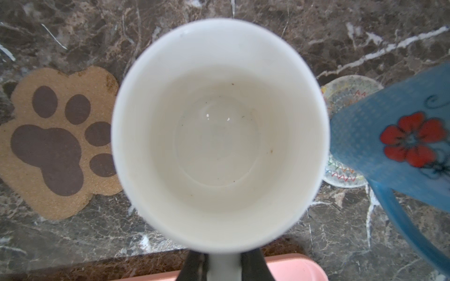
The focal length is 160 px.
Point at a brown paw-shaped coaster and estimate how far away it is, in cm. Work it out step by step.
Position in the image: (57, 167)
Edges: (57, 71), (61, 218)
Size in the image = √((61 - 57)² + (218 - 71)²) = 147 px
Real size ≈ 11.8 cm
Distance = focal length × real size / size in the image = 160 × 11.8 / 147 = 12.8 cm
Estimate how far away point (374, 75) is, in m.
0.169
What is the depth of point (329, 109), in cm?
15.8
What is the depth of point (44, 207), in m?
0.134
